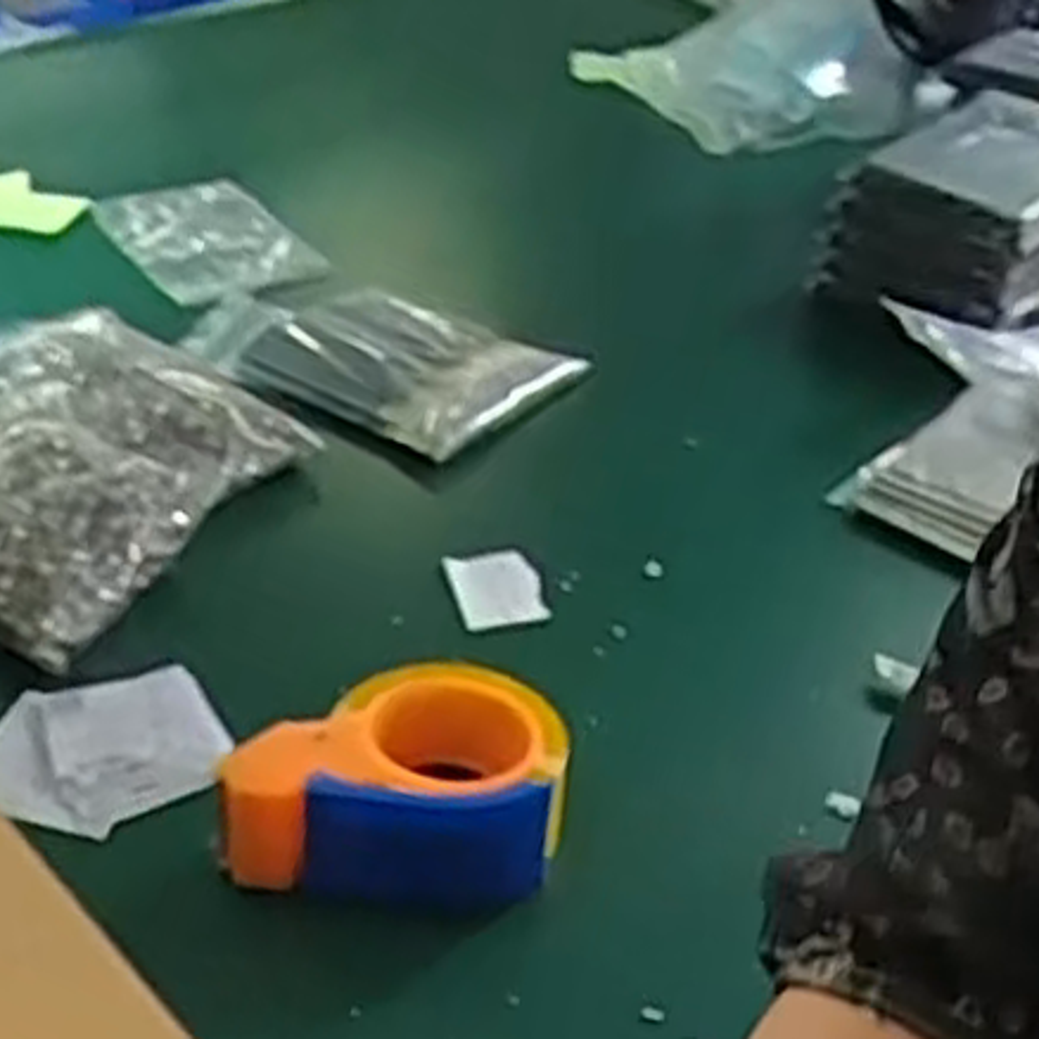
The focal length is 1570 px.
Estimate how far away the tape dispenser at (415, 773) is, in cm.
66.9
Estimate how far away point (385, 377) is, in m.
0.991
